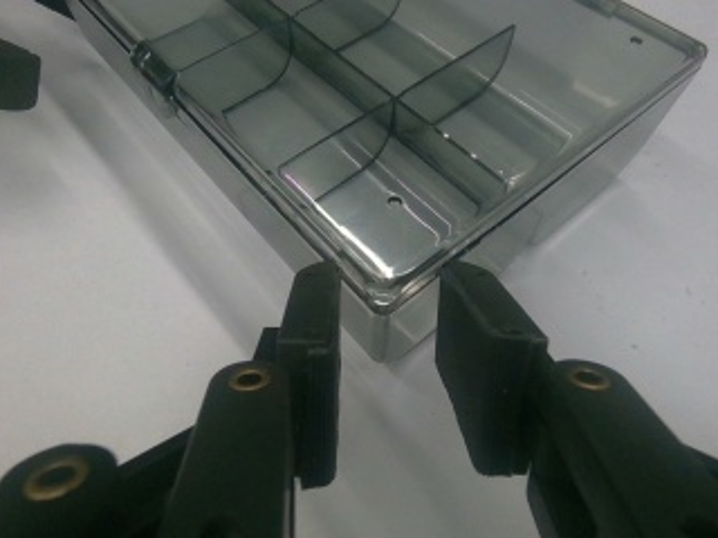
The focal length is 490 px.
Tell me how far into the scene the surface at (x=200, y=391) sits, measured from the camera. Answer in inches. Tell me briefly. The surface at (x=200, y=391) lies at roughly 5.4 in from the camera.
Distance of the box at (x=402, y=101) from the lens? Answer in inches. Tell me briefly. The camera is separated from the box at (x=402, y=101) by 6.3 in.
Need to know if the surface at (x=458, y=249) is further from the camera than the surface at (x=149, y=247). No.
